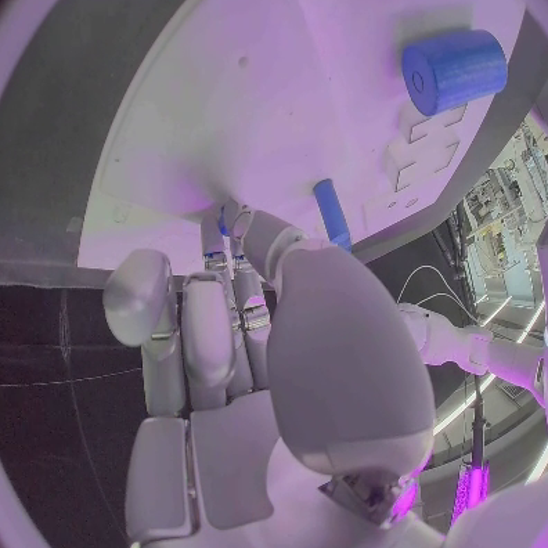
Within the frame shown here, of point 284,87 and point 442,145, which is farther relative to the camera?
point 442,145

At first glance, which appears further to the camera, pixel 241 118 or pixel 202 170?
pixel 202 170

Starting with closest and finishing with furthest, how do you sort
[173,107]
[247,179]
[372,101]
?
1. [173,107]
2. [372,101]
3. [247,179]

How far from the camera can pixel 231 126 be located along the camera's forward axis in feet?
0.287

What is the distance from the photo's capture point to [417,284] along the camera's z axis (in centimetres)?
65.3

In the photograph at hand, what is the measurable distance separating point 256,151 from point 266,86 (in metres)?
0.037

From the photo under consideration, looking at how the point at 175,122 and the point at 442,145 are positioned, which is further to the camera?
the point at 442,145

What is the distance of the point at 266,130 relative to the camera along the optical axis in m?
0.096

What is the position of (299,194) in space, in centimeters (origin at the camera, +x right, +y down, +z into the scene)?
(2.3, -5.8, 16.3)

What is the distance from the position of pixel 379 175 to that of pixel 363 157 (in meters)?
0.043

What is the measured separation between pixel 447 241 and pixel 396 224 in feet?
1.700

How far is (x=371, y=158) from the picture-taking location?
137mm

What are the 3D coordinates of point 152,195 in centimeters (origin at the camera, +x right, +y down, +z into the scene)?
(-8.2, -4.2, 10.8)

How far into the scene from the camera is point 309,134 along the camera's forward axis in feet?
0.348

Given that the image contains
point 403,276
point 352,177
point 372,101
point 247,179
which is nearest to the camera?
point 372,101

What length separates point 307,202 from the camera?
0.585 feet

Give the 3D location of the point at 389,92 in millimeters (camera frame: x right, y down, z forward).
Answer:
(69, -91, 81)

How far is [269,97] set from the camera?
0.078m

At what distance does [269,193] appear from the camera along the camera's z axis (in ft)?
0.488

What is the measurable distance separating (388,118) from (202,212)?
0.152 meters

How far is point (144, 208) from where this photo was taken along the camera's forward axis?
0.115 m

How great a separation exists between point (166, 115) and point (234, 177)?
5.9cm

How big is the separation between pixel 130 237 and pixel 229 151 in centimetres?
10.7
